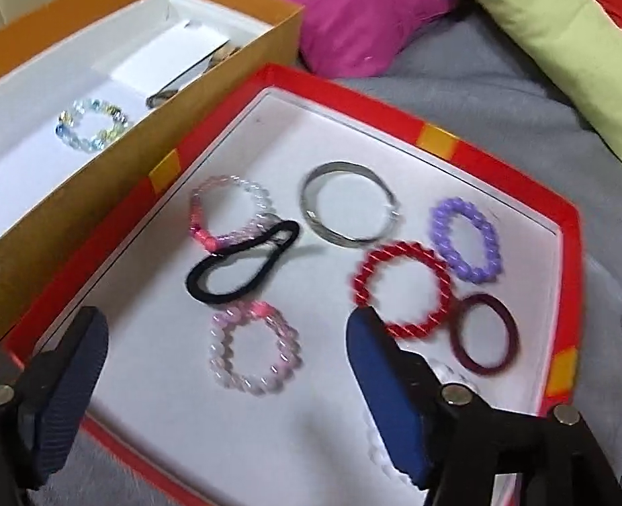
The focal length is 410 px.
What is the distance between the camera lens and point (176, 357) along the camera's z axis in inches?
7.64

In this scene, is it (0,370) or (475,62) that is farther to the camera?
(475,62)

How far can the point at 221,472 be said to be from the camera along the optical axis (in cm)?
17.0

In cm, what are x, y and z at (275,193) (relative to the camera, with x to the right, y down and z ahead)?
(-2.2, -3.7, 25.4)

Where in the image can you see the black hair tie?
(242, 263)

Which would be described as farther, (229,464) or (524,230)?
(524,230)

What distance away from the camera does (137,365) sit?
0.617ft

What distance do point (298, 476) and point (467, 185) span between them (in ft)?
0.728

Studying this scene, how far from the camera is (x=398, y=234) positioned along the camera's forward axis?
0.827 ft

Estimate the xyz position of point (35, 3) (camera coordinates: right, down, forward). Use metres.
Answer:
(-0.249, -0.234, 0.269)

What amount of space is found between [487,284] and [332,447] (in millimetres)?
135

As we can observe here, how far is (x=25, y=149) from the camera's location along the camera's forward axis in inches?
9.18

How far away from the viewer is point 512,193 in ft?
0.911

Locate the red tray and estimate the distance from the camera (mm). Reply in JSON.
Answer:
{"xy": [567, 276], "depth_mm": 242}

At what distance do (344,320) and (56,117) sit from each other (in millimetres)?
248

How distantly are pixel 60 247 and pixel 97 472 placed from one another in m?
0.120

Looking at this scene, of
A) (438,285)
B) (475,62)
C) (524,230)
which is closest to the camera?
(438,285)

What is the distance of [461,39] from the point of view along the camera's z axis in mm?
412

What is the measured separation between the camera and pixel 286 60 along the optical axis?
1.049 feet

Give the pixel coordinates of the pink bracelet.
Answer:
(255, 350)
